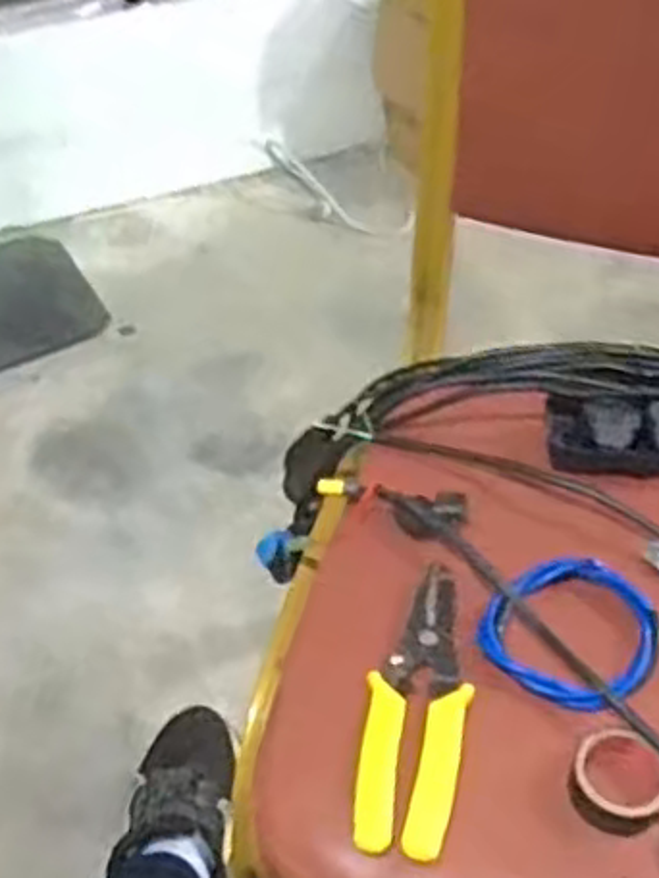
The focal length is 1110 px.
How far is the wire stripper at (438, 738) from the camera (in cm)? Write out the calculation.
Opposite edges: (435, 564), (383, 854)
Physical size ≈ 14.8 cm
Apparent size = √((435 − 383)² + (854 − 564)²) = 295 px
Depth = focal length × physical size / apparent size = 1110 × 14.8 / 295 = 55.7 cm
